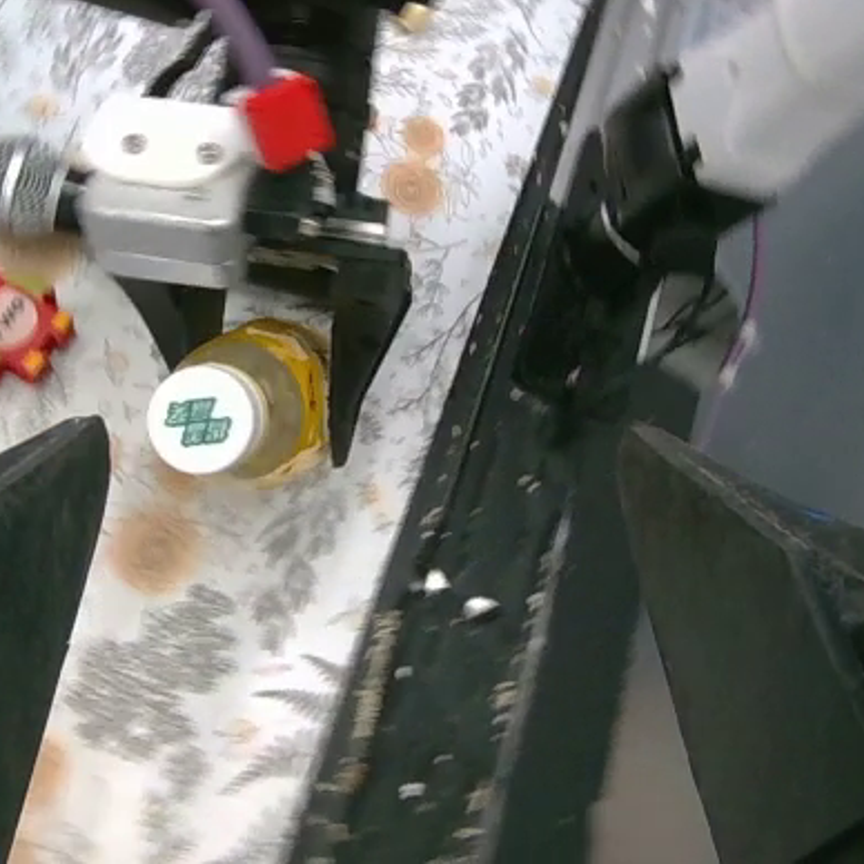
If the white cap seen at (208,408) were stacked directly on top of the microphone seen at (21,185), which way would the white cap seen at (208,408) have to shift sideways in the image: right or left? Answer in JSON.
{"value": "left"}

If the white cap seen at (208,408) were spun around to face directly away from the microphone, which side of the picture would it be facing, left or right? Answer in JSON.
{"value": "right"}

Does the white cap seen at (208,408) fail to be nearer the camera than the microphone? Answer in JSON.
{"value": "no"}

Does `assert z(the white cap seen at (208,408)) >= z(the microphone)` pass, with z the distance along the camera's optical axis? Answer in JSON.
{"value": "no"}

